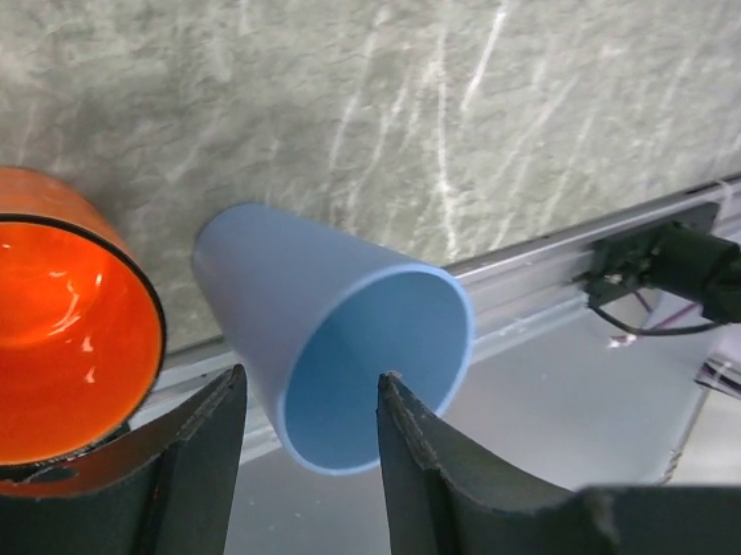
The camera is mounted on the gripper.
Suppose the blue cup at 321,310 is pushed on its left side, camera view. Does it slide toward the orange mug at 37,325?
a. yes
b. no
Answer: b. no
If this image were shown on a transparent display and viewed from its back, is the orange mug at 37,325 to the right or left of the blue cup at 321,310?
a. right
b. left
Answer: a. right
